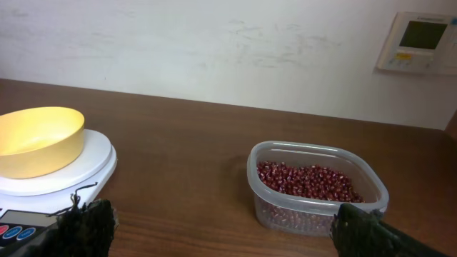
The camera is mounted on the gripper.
Question: Measure how far the bowl at (41, 135) is from the gripper's fingertips. In cm, please. A rough figure will do. Answer in JSON.
Answer: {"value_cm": 37}

Question: Is the scale at (38, 195) positioned less than 37 centimeters from the arm's fingertips? Answer in JSON.
Answer: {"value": true}

